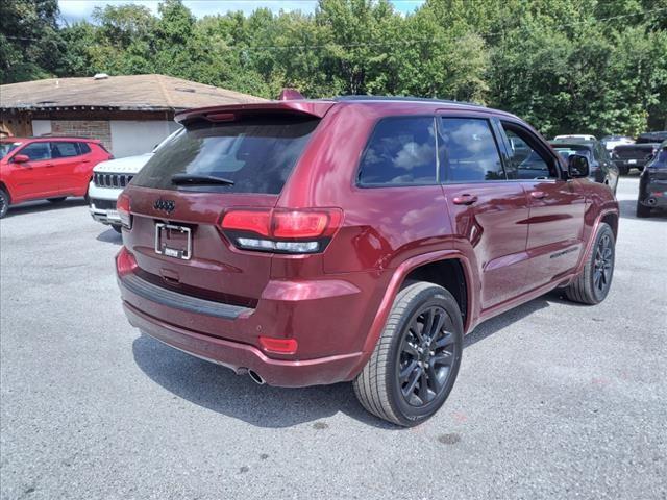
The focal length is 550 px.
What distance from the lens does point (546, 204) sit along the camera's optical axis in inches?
173

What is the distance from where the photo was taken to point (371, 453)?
2969 millimetres

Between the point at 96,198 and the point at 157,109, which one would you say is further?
the point at 157,109

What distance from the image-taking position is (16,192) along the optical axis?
11961mm

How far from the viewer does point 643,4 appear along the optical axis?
3619 centimetres

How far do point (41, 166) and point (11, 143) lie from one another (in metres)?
0.82

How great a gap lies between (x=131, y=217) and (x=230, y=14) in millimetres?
67810

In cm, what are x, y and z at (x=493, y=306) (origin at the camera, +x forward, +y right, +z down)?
(394, 114, 40)

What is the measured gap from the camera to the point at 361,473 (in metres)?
2.80

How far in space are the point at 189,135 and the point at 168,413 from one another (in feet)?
5.75

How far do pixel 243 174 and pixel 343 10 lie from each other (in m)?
36.4

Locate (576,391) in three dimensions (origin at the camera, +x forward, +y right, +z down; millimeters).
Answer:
(3635, 1597, 927)

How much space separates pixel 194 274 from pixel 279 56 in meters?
39.9

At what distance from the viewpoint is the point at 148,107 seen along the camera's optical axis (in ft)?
62.7

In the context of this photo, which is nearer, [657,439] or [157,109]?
[657,439]

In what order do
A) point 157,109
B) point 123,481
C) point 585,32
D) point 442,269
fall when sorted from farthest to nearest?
point 585,32 → point 157,109 → point 442,269 → point 123,481

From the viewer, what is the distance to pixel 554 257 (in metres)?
4.59

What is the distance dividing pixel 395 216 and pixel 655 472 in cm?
182

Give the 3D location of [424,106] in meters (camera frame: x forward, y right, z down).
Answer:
(3.49, 0.58, -0.90)

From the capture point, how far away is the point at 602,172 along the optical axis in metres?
11.5

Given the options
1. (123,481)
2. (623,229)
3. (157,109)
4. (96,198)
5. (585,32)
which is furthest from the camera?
(585,32)

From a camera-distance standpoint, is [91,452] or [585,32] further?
[585,32]

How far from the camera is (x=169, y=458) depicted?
116 inches
